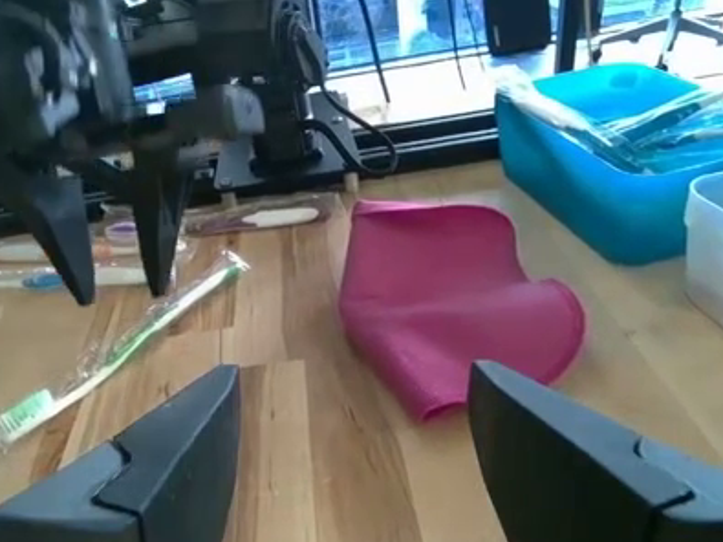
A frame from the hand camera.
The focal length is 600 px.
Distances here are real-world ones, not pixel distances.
- I'm wondering how far the point at (645, 15) is from the point at (200, 293). Answer in a sentence.
- The vector from the point at (200, 293) to the point at (645, 15) has a length of 141.7in.
- The point at (200, 293) nearer to the lens than the point at (696, 215)?
- No
- Ranking the point at (88, 121) and the point at (319, 260) by distance from the camera, which comes out farther? Answer in a sentence.
- Of the point at (88, 121) and the point at (319, 260), the one with the larger depth is the point at (319, 260).
